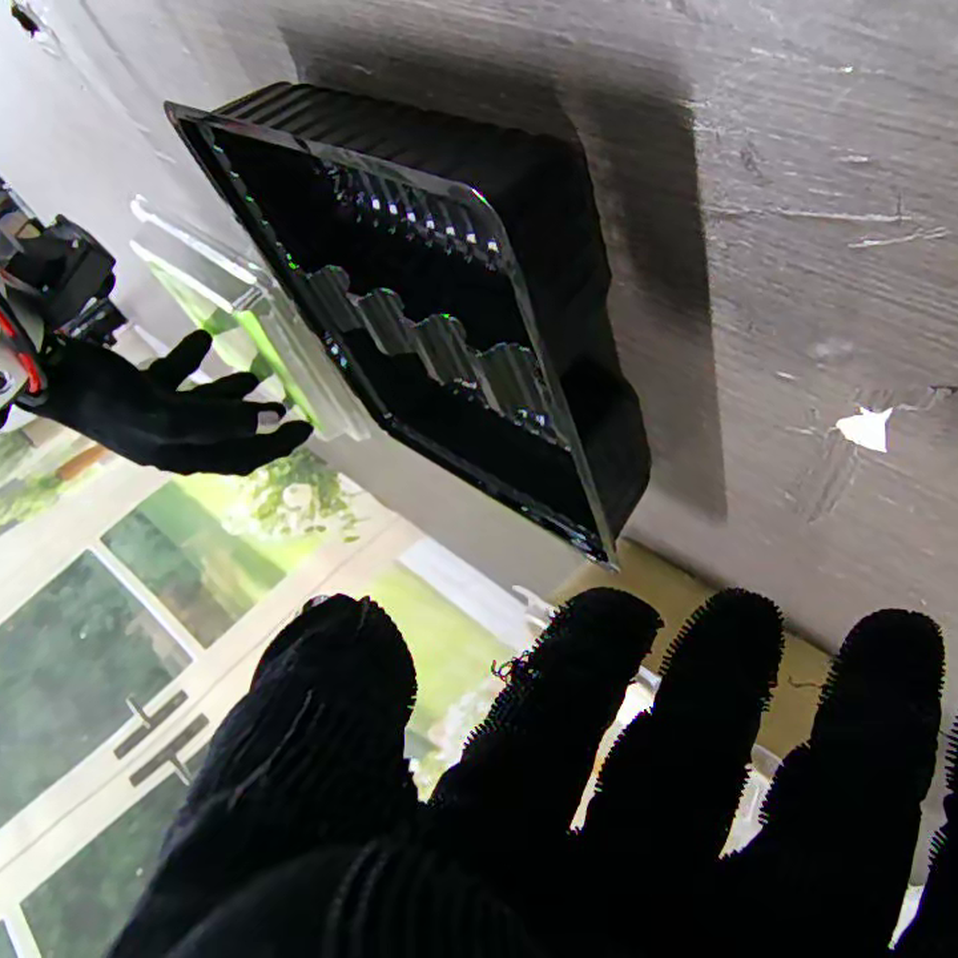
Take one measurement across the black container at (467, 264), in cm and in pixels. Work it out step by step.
Physical size ≈ 15.2 cm
Edge pixels: (345, 93), (630, 512)
Apparent size = √((630 - 345)² + (512 - 93)²) = 507 px
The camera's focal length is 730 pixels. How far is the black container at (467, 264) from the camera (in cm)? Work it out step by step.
Depth = focal length · physical size / apparent size = 730 · 15.2 / 507 = 21.9 cm
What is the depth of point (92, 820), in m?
0.569
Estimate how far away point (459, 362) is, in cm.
23.8
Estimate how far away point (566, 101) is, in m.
0.163
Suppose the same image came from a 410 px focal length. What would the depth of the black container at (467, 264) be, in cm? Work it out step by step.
Depth = focal length · physical size / apparent size = 410 · 15.2 / 507 = 12.3 cm
